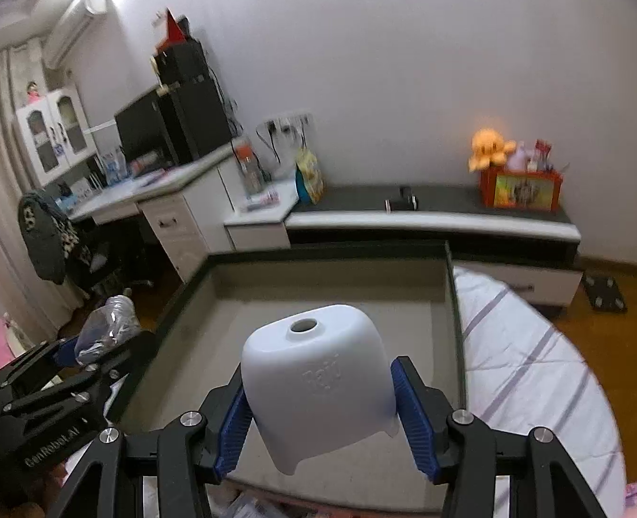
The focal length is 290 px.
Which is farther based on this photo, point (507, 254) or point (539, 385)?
point (507, 254)

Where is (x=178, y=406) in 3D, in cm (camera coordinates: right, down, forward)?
(-13.9, 14.0, 23.6)

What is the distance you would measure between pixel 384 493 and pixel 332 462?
0.04m

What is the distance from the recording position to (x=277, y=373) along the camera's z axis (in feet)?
0.27

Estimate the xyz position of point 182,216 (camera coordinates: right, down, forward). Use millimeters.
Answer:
(-559, -187, 1110)

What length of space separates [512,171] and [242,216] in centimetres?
114.2

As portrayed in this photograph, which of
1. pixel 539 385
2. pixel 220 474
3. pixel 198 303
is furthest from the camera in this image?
pixel 198 303

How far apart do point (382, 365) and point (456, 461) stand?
1.61 inches

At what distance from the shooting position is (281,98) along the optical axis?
1228 mm

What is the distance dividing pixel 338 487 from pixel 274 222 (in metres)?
1.09

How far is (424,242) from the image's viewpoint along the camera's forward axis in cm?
28.1

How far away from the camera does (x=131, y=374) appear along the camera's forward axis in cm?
21.6

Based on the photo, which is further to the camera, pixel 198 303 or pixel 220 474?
pixel 198 303

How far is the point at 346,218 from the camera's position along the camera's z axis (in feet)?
3.67

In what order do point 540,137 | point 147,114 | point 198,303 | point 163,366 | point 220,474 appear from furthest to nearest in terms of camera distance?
1. point 147,114
2. point 540,137
3. point 198,303
4. point 163,366
5. point 220,474

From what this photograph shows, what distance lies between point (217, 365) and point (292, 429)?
8.45 inches

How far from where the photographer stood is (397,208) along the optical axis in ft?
3.56

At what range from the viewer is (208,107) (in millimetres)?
1176

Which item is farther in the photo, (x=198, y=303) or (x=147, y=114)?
(x=147, y=114)

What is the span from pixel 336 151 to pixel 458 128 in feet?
1.88

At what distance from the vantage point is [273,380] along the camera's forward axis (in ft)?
0.27

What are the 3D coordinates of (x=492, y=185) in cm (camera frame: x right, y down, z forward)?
(65.3, -29.5, 94.9)

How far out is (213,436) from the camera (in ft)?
0.21
